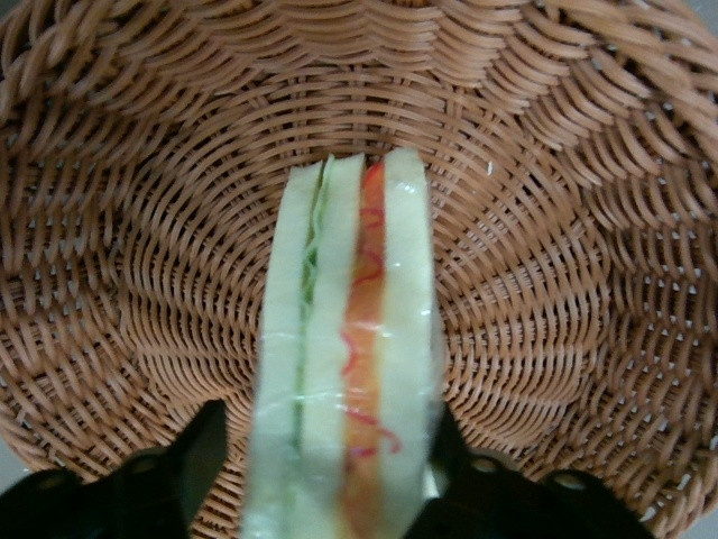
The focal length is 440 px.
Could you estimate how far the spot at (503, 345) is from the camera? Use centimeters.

18.6

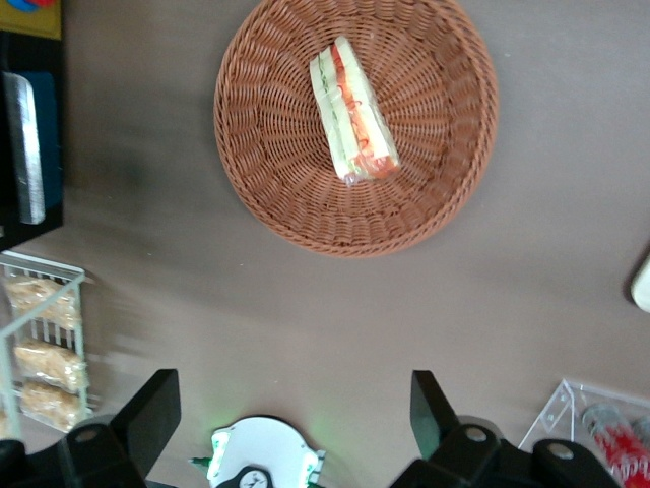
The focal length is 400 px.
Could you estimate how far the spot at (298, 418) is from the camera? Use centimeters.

66.8

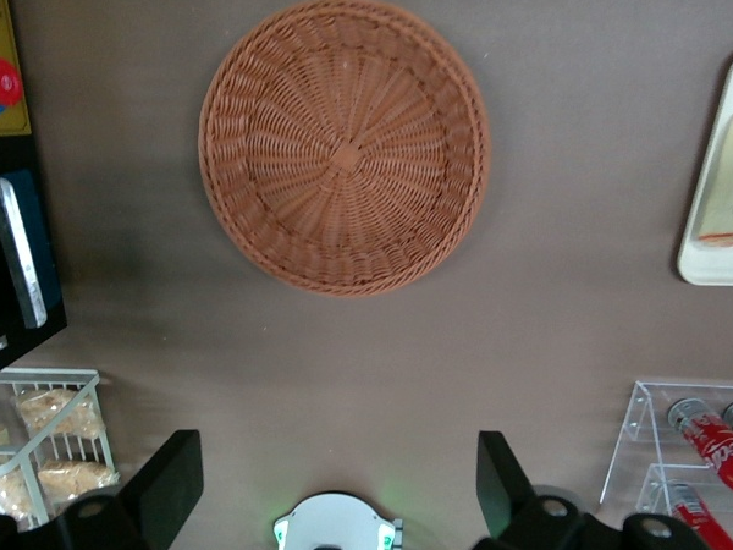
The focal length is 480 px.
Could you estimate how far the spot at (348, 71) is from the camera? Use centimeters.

48.8

